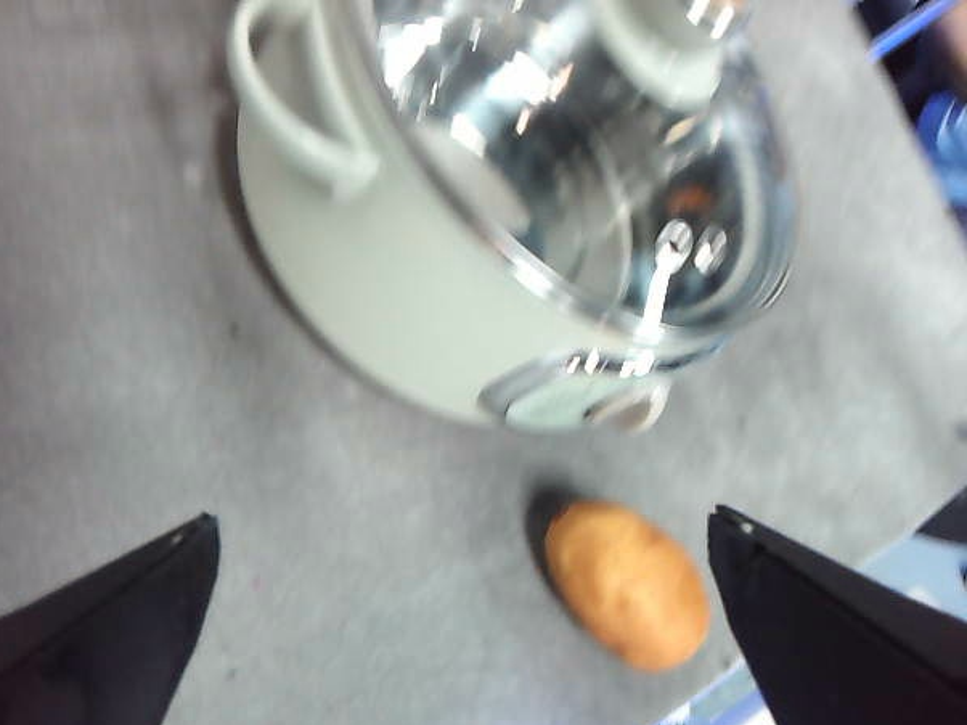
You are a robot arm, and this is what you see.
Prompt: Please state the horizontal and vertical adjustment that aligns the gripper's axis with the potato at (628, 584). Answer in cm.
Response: right 8 centimetres and down 15 centimetres

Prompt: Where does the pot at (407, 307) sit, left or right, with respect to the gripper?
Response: left

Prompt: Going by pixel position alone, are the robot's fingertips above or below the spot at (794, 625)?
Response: above

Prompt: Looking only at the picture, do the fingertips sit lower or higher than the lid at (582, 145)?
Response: lower

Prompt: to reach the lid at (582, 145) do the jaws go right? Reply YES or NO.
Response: YES

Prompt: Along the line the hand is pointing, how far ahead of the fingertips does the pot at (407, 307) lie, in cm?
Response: about 16 centimetres

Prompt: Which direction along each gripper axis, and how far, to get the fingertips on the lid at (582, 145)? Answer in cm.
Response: right 7 centimetres, up 5 centimetres and forward 34 centimetres

